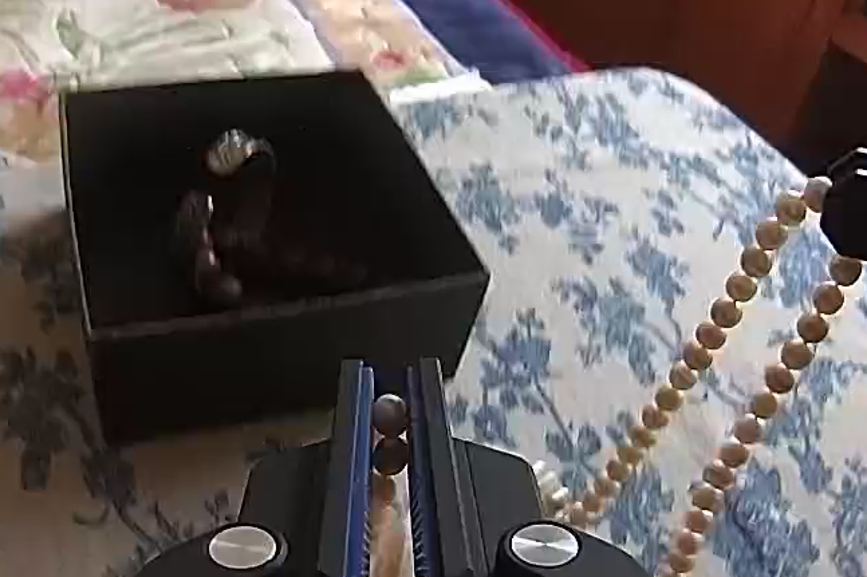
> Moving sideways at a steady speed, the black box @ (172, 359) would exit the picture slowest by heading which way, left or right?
right
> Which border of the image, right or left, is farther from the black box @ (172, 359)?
right
